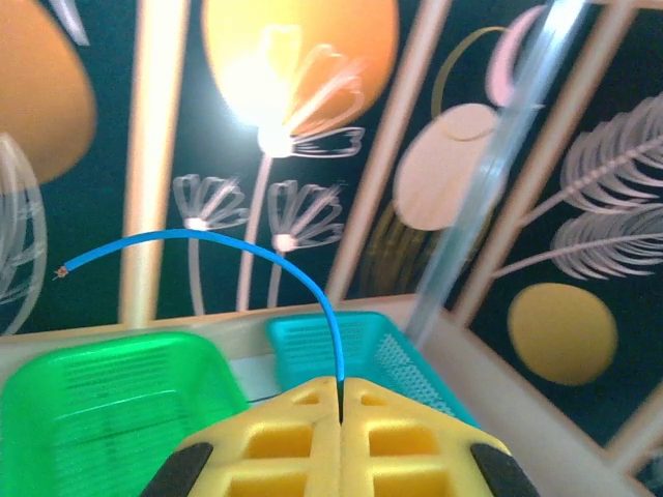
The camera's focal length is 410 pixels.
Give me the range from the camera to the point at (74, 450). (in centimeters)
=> Roughly 52.5 cm.
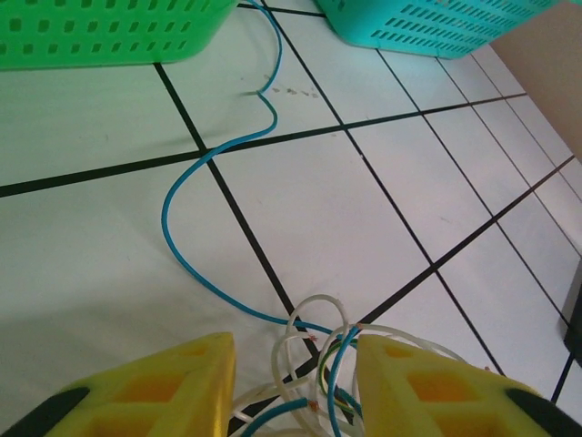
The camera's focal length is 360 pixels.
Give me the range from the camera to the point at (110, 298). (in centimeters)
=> Roughly 11.5 cm.
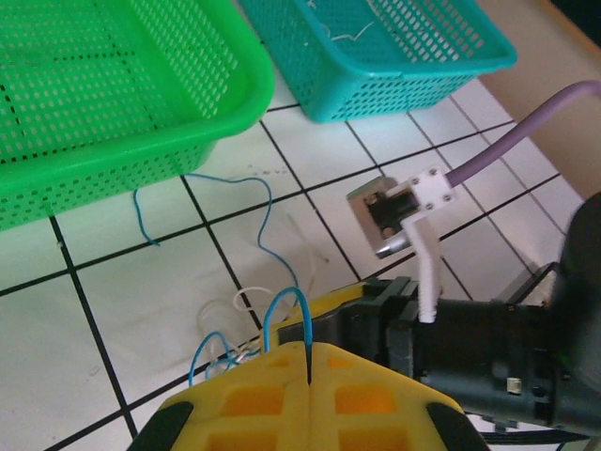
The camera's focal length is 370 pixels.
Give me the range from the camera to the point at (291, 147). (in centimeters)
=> Roughly 37.3 cm.
